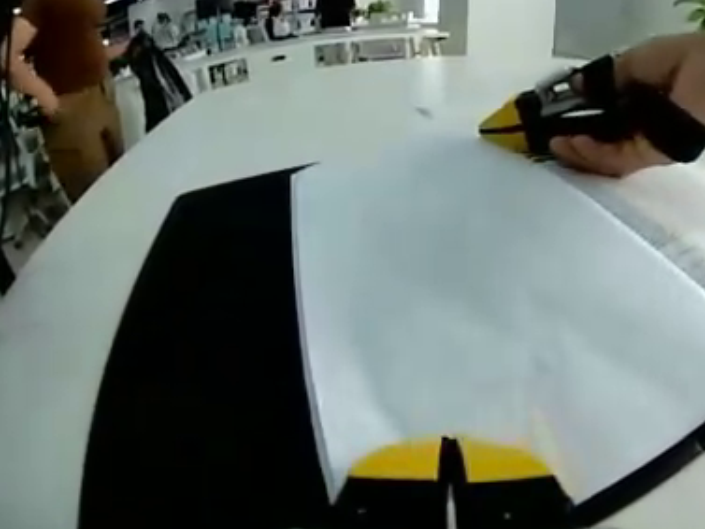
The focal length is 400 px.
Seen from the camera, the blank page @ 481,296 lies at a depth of 0.17 m.
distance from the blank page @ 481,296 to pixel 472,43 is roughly 2.85 m
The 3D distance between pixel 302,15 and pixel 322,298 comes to 4.95 m.
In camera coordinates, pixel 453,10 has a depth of 2.45 m.
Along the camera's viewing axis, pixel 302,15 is 4.08 m out.
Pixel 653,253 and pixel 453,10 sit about 3.02 m from each other.
